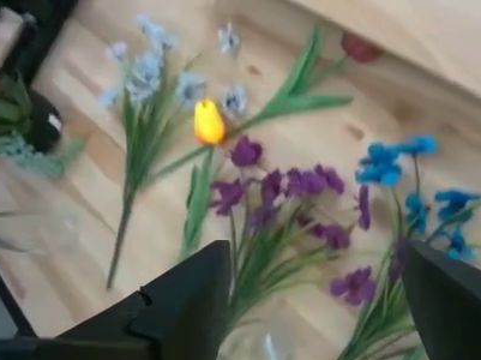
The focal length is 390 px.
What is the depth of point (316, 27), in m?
0.397
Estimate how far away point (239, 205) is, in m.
0.418
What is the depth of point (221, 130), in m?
0.416
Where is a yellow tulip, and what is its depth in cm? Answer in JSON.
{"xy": [208, 124], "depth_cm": 40.7}
